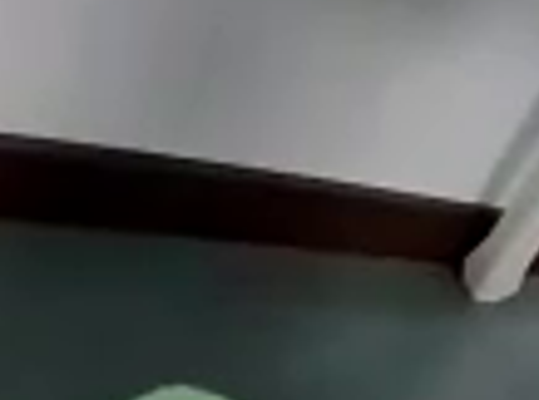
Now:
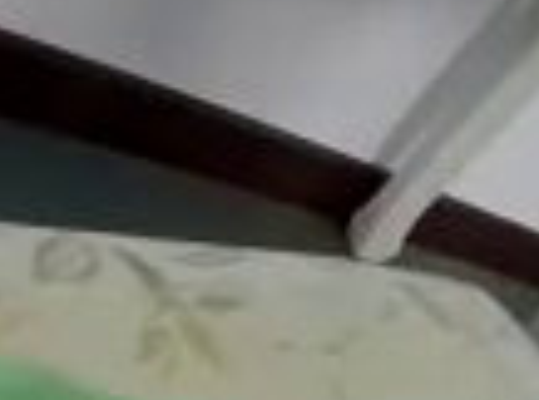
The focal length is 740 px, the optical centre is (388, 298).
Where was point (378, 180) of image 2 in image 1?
[488, 219]
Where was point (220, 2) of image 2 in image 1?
[304, 74]
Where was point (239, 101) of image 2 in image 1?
[338, 168]
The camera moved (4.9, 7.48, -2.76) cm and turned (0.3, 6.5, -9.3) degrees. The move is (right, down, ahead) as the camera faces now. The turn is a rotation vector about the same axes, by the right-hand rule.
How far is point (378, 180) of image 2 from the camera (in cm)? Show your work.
In image 1: (488, 219)
Lens distortion: small
Corrected for the turn = (488, 219) rotated by (-0.3, -6.5, 9.3) degrees = (415, 234)
Disparity in y = 234 − 180 = 54 px
Pixels from centre = 234 − 298 = -64 px
Depth = (focal length × move down − pixels from centre × move ahead) ÷ disparity = (740 × 7.48 − (-64) × (-2.76)) ÷ 54 = (5535.2 − 176.64) ÷ 54 = 5358.56 ÷ 54 = 99.2 cm
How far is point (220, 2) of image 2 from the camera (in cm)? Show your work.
In image 1: (304, 74)
Lens distortion: too large to triangulate
Depth ≈ 75.4 cm
